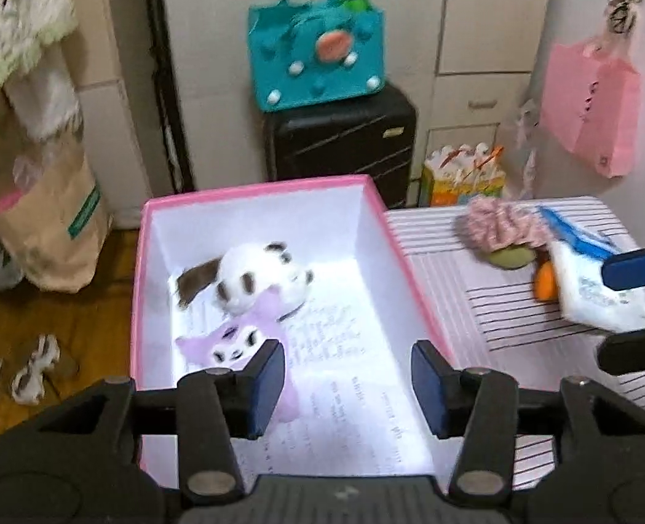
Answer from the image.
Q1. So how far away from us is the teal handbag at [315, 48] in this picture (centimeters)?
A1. 89.6

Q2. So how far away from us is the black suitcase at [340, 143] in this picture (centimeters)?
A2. 102.4

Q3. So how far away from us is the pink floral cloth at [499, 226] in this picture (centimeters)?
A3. 44.7

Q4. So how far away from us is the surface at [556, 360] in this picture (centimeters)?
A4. 40.6

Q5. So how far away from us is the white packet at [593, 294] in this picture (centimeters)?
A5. 40.4

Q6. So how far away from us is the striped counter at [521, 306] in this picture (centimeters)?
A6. 45.4

